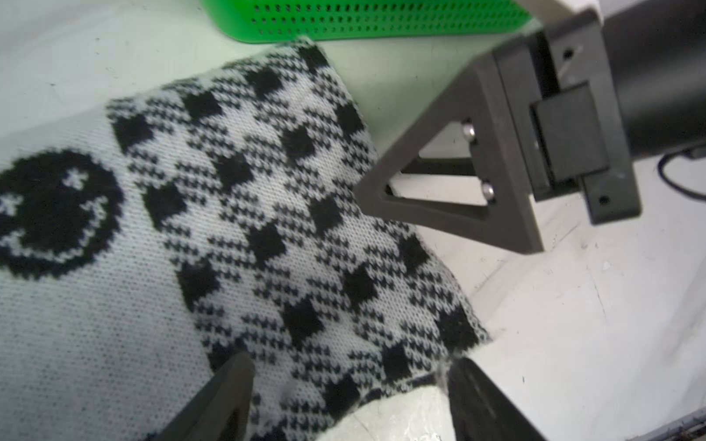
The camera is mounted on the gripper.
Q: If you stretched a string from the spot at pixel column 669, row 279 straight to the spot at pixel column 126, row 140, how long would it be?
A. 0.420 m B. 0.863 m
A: A
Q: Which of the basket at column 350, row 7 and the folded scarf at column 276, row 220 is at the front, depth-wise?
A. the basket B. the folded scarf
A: B
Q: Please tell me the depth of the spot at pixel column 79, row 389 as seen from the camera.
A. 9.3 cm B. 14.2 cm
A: B
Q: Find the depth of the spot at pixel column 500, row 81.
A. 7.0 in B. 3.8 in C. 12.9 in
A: B
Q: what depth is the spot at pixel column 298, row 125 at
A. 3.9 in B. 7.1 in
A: B
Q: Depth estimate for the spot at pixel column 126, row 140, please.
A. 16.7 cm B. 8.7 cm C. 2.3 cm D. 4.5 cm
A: A
